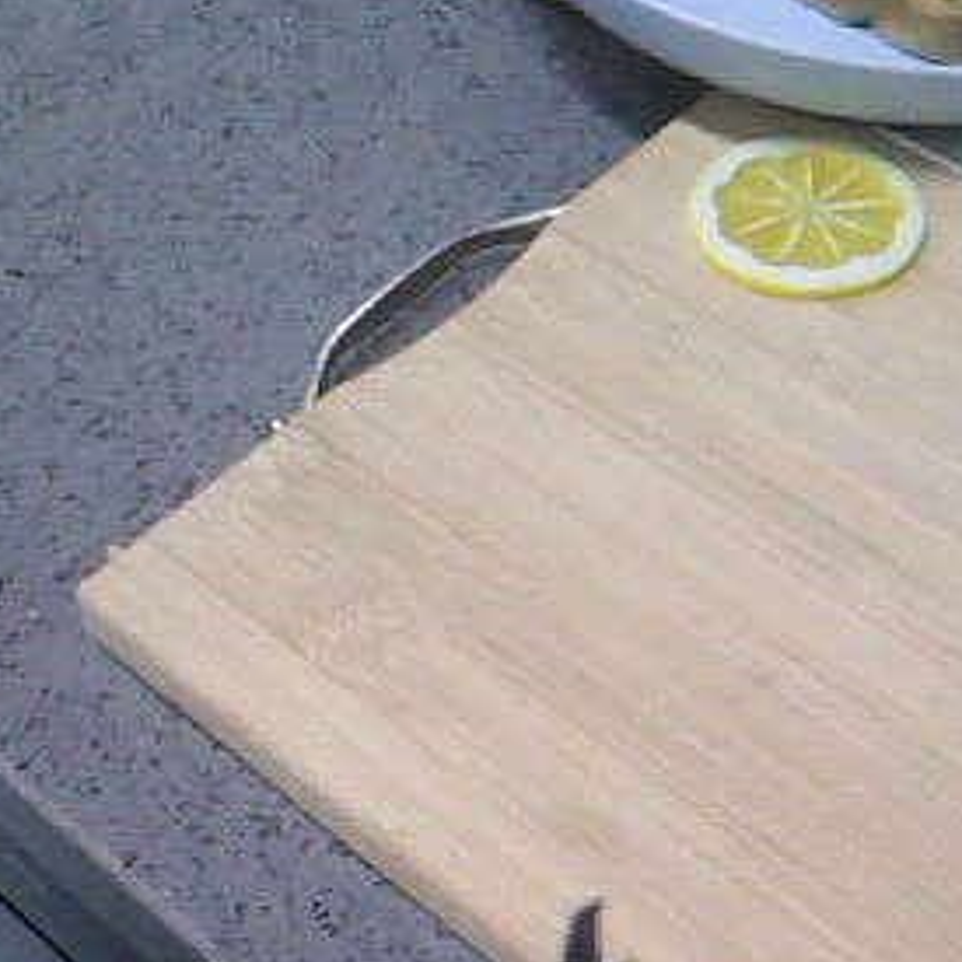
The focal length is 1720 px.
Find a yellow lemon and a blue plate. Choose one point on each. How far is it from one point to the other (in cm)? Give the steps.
Yellow lemon: pixel (813, 218), depth ≈ 42.7 cm
Blue plate: pixel (711, 40), depth ≈ 42.8 cm
Difference in the image plane ≈ 5.1 cm
Depth difference = 42.8 − 42.7 = 0.1 cm
Distance = √(difference in the image plane² + depth difference²) = √(5.1² + 0.1²) = 5.1 cm
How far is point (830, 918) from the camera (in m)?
0.32
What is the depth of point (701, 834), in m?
0.33
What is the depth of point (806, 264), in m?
0.42
